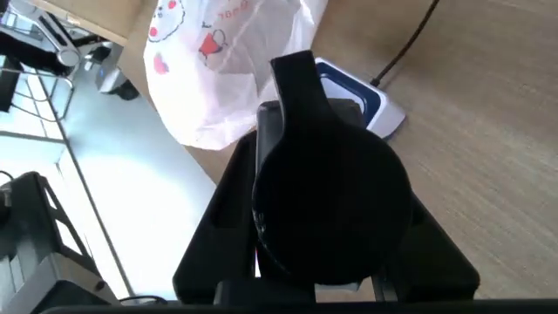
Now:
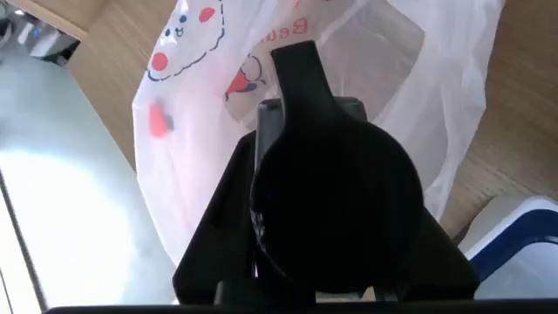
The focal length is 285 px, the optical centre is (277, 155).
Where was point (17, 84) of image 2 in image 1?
[88, 105]
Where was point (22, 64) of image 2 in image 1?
[90, 89]
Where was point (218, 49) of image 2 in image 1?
[184, 22]
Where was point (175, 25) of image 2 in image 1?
[157, 12]
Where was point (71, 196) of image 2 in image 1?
[136, 188]
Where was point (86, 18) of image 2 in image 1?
[126, 30]
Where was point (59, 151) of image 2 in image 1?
[124, 153]
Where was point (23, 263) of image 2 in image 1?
[108, 245]
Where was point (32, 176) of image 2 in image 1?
[107, 176]
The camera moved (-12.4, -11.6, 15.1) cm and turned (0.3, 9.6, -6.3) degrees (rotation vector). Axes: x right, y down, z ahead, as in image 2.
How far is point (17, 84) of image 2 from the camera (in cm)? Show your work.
In image 1: (88, 105)
Lens distortion: small
Without the rotation = (88, 105) rotated by (-0.3, -9.6, 6.3) degrees = (18, 74)
Parallax in y = 74 − 84 = -10 px
Pixels from centre = 74 − 155 = -81 px
Depth = (focal length × move down − pixels from centre × move ahead) ÷ parallax = (285 × (-11.6) − (-81) × 15.1) ÷ (-10) = (-3306 − (-1223.1)) ÷ (-10) = -2082.9 ÷ (-10) = 208.3 cm
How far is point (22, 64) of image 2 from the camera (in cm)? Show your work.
In image 1: (90, 89)
Lens distortion: small
Without the rotation = (90, 89) rotated by (-0.3, -9.6, 6.3) degrees = (23, 56)
Parallax in y = 56 − 64 = -8 px, too small to triangulate
Depth ≈ 209.6 cm
